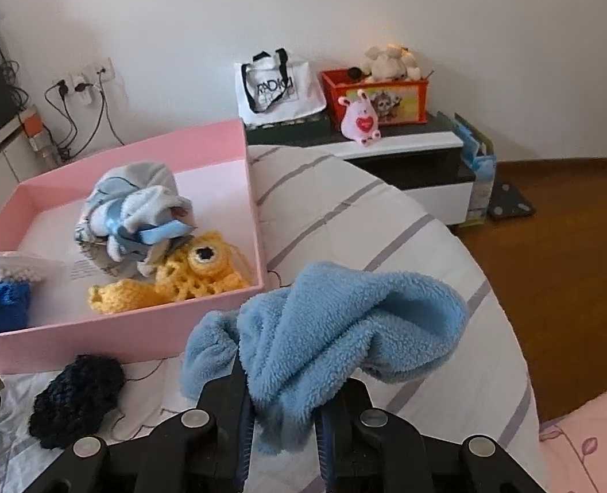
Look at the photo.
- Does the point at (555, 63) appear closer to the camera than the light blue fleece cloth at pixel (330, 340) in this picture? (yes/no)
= No
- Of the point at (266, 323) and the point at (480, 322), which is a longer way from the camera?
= point at (480, 322)
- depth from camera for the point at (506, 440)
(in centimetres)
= 13.5
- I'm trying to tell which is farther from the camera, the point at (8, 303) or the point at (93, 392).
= point at (8, 303)
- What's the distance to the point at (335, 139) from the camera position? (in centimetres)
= 108.1
